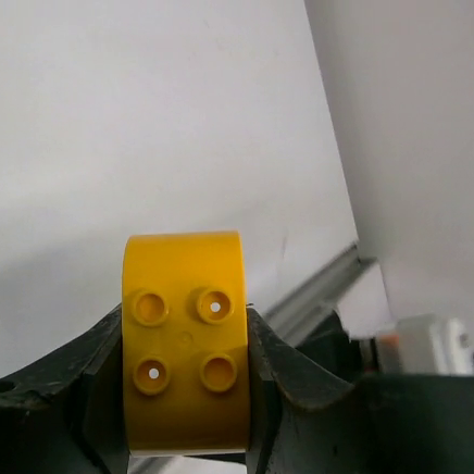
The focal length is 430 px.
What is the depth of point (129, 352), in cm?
11.1
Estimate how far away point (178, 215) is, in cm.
47.0
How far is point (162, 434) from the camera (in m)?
0.109
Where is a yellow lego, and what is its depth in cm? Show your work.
Position in the image: (184, 288)
Opposite edges: (181, 234), (188, 454)
Span in pixels = √((188 - 181)² + (454 - 234)²) = 220 px
Physical span ≈ 6.0 cm
Depth = focal length × physical span / span in pixels = 430 × 6.0 / 220 = 11.7 cm
